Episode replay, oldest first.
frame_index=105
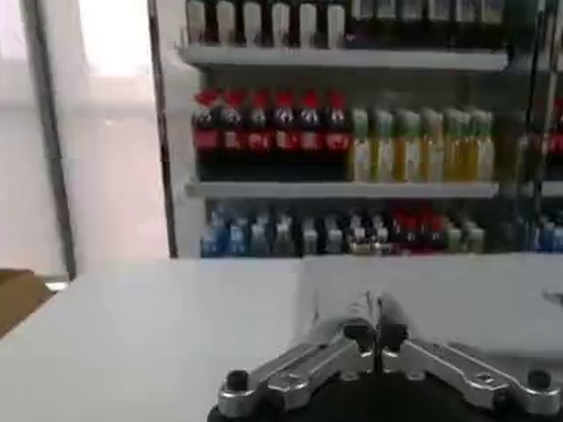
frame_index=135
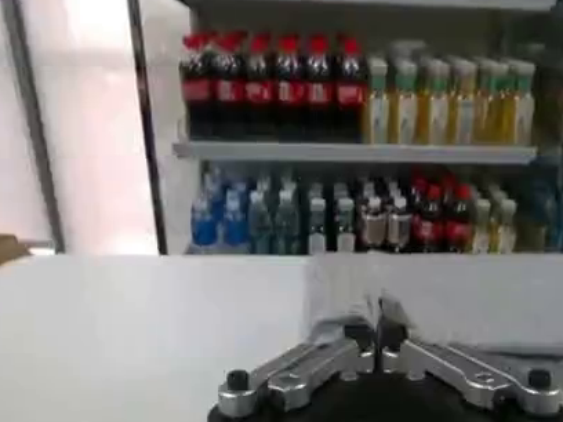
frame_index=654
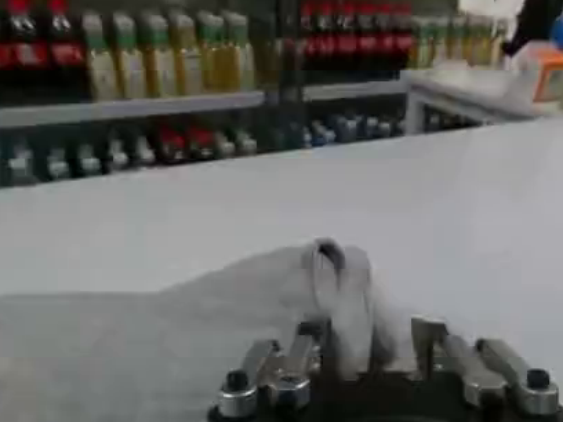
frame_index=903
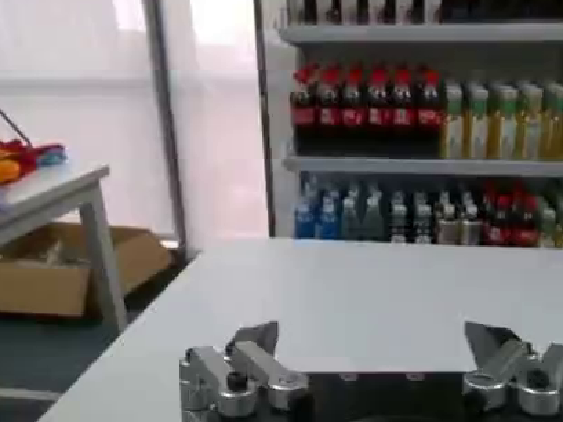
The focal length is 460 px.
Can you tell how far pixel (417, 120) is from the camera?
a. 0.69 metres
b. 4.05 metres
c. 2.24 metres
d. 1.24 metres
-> d
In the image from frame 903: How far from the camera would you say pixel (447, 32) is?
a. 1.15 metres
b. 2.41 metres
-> a
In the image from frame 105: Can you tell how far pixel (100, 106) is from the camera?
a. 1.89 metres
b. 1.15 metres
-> a
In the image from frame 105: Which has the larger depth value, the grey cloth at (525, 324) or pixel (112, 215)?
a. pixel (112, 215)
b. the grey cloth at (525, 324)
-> a
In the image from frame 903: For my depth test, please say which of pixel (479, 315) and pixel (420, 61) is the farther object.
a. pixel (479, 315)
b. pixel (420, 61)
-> b
